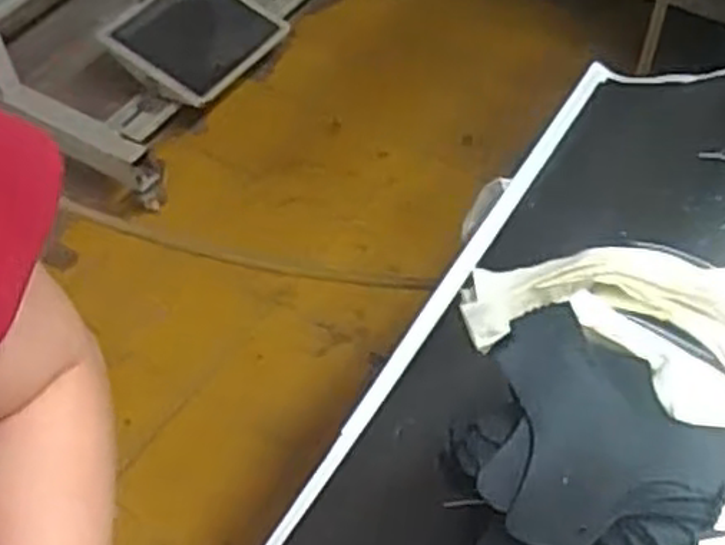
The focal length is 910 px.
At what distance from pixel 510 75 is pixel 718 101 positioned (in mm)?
1069

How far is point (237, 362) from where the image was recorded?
4.278ft

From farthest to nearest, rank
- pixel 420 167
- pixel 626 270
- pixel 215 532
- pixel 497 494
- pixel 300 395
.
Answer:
1. pixel 420 167
2. pixel 300 395
3. pixel 215 532
4. pixel 626 270
5. pixel 497 494

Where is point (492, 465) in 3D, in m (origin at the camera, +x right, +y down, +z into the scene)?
(0.052, 0.078, 0.363)

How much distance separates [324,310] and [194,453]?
0.28 metres

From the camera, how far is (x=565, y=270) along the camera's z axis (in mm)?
465

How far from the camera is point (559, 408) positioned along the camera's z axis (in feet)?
1.22

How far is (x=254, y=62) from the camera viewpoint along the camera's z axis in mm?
1598

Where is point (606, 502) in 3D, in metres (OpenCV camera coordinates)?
(0.094, 0.088, 0.345)

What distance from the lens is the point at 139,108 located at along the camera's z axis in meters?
1.51

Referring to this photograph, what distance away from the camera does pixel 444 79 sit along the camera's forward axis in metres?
1.67

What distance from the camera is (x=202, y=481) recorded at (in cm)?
121.4

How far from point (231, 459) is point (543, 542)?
3.115 feet

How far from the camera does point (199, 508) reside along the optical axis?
1.18 metres

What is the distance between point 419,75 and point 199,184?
17.44 inches

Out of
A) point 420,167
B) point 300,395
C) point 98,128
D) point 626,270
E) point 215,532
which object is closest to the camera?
point 626,270

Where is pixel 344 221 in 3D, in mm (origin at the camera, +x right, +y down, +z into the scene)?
(-31, -86, 1574)

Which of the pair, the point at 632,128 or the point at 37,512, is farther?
the point at 632,128

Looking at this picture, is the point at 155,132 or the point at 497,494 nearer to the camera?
the point at 497,494

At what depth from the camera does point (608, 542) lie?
35.7cm

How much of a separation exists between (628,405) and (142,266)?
1.05 meters

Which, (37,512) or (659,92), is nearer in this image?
(37,512)

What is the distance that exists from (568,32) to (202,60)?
2.104 ft
